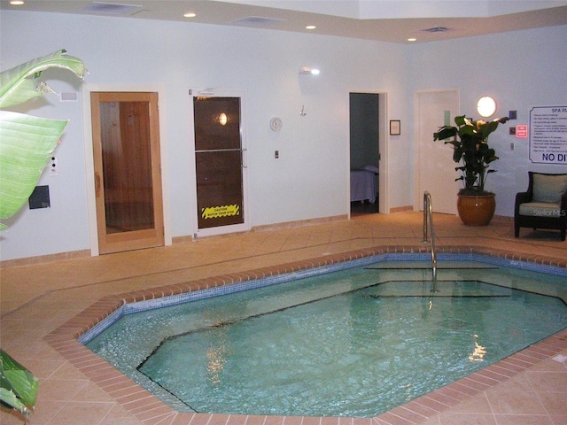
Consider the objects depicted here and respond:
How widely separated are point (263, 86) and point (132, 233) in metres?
2.83

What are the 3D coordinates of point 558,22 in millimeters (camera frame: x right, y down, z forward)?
(3772, -2606, 8273)

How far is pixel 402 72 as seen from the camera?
10.4 meters

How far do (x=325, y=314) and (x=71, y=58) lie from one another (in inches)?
196

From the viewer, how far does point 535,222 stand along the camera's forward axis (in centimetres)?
797

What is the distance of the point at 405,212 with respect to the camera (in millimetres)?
10609

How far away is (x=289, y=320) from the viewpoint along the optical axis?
5625 millimetres

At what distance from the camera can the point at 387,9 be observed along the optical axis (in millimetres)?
7789

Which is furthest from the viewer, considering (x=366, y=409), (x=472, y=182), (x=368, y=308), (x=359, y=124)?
(x=359, y=124)

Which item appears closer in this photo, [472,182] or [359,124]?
[472,182]

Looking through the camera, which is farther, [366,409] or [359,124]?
[359,124]

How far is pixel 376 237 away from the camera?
27.5ft

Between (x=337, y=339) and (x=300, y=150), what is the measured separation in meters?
4.61

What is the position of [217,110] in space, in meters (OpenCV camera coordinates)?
(-0.91, -1.42, 8.34)

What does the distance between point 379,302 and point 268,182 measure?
3337 millimetres

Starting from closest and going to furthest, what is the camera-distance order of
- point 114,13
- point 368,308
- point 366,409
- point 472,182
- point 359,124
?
point 366,409 < point 368,308 < point 114,13 < point 472,182 < point 359,124

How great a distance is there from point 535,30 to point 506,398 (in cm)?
689

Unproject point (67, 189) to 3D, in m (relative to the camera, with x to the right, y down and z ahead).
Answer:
(-2.58, -0.28, 7.22)

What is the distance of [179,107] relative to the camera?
795cm

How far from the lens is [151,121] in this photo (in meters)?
7.77

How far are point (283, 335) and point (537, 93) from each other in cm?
589

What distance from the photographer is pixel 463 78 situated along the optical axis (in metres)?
9.73
